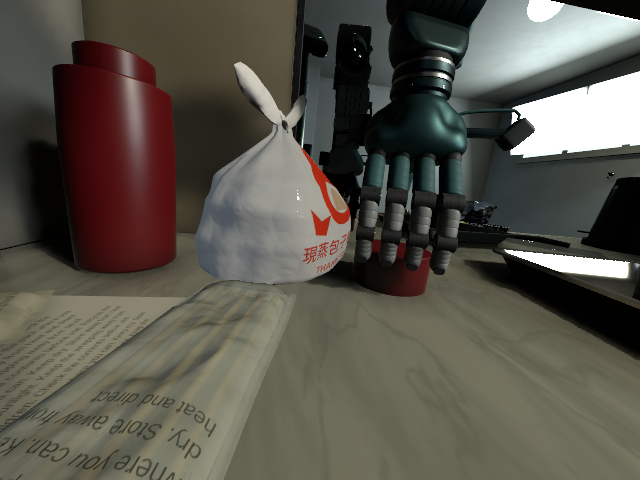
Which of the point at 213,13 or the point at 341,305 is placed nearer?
the point at 341,305

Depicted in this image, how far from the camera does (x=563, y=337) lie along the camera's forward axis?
0.207 meters

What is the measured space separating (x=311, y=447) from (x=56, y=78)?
1.060 feet

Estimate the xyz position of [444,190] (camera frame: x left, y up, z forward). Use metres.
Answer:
(-0.108, 0.043, 0.214)

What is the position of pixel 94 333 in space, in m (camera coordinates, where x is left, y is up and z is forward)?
(0.141, -0.059, 0.154)

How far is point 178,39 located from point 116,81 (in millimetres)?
238

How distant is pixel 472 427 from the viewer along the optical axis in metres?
0.116

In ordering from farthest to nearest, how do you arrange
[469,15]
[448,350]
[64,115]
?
1. [469,15]
2. [64,115]
3. [448,350]

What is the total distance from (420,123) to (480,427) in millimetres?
219

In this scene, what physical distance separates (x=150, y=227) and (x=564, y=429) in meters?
0.334

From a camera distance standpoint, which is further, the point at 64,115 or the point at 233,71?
the point at 233,71

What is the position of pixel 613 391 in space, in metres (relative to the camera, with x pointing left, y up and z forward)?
(-0.179, -0.092, 0.149)

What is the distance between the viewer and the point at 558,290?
30.5 centimetres

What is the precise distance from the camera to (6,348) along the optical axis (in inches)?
5.32

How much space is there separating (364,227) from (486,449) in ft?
0.519

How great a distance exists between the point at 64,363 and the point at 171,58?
16.97 inches

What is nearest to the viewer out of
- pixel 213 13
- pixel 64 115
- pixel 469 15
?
pixel 64 115

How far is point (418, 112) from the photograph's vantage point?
0.723 feet

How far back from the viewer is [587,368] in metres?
0.169

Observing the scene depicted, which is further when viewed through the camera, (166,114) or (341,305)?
(166,114)

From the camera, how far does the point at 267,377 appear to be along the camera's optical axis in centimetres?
13.4

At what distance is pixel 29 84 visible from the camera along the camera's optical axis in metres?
0.291

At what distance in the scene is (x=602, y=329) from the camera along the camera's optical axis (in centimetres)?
22.9
